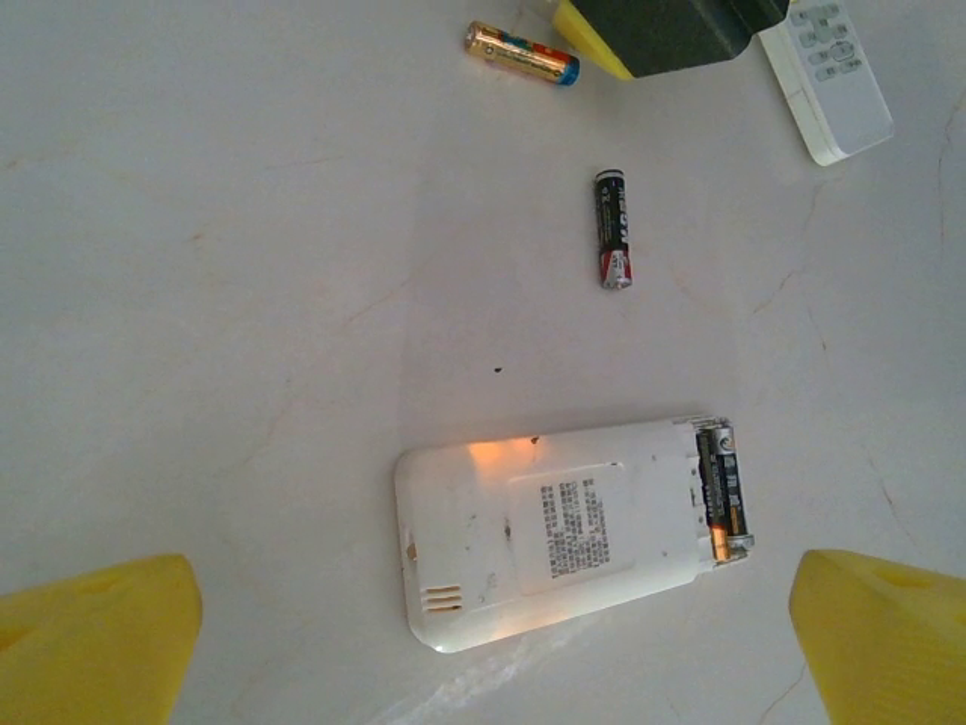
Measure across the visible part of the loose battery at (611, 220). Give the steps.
True span ≈ 4.3 cm
Edge pixels: (608, 169), (617, 287)
Span in the image = √((617 - 608)² + (287 - 169)²) = 118 px
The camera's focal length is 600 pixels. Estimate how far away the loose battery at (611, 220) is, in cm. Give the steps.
Distance = focal length × true span / span in the image = 600 × 4.3 / 118 = 21.9 cm
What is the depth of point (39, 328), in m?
0.138
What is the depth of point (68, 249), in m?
0.143
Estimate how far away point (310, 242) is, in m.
0.169
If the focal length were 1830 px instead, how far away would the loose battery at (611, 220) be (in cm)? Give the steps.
Distance = focal length × true span / span in the image = 1830 × 4.3 / 118 = 66.7 cm
